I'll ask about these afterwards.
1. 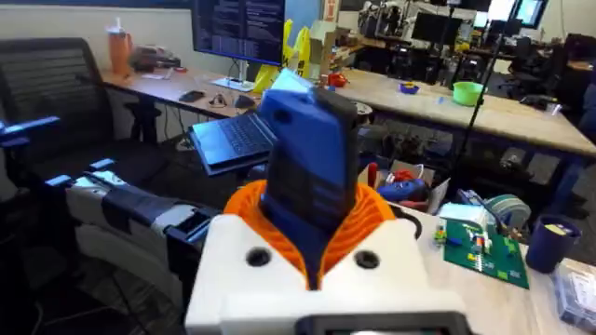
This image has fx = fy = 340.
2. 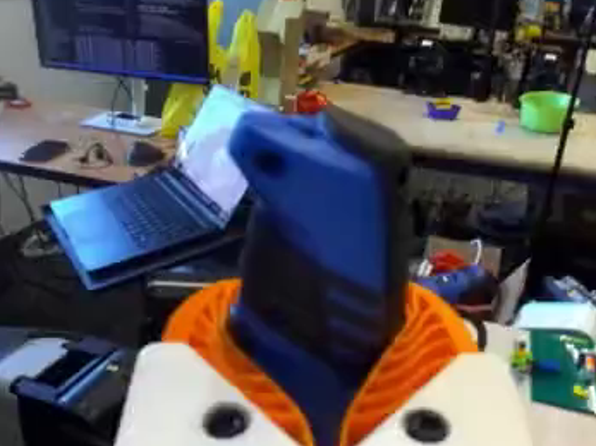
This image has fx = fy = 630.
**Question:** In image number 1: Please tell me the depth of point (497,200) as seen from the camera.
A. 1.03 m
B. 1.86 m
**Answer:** A

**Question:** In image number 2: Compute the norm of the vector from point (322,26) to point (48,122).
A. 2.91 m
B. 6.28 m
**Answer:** A

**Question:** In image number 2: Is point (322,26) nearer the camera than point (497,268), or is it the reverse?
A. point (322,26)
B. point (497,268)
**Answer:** B

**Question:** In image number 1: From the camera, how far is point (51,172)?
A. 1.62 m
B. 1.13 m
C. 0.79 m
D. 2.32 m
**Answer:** A

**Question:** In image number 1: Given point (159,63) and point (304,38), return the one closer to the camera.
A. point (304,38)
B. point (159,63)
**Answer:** A

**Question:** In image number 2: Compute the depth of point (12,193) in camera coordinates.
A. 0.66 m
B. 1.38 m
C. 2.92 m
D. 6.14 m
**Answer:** C

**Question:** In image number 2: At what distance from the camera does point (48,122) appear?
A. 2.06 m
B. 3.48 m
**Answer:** A

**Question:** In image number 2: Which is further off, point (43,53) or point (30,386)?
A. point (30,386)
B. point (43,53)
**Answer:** B

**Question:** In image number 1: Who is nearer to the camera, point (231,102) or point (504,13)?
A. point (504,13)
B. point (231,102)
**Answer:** B

